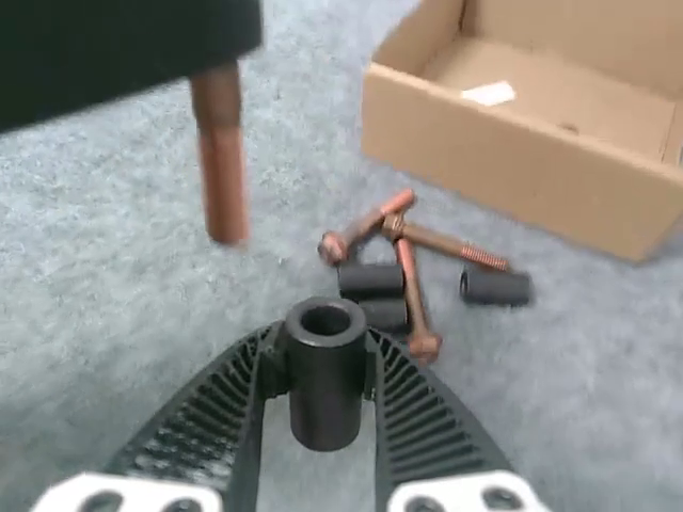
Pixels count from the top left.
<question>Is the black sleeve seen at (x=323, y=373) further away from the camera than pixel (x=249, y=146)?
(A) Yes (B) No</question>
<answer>(B)</answer>
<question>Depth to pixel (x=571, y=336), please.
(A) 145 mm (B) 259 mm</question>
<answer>(B)</answer>
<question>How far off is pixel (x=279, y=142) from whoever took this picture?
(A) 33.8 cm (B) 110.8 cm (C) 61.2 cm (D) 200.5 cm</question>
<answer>(A)</answer>
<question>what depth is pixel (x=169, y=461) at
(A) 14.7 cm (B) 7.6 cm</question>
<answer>(B)</answer>
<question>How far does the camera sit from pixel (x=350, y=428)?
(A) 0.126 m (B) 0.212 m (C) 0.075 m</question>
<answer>(A)</answer>
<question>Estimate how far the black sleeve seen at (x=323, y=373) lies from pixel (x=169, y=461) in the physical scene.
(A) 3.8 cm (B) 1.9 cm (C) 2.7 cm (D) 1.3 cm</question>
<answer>(A)</answer>
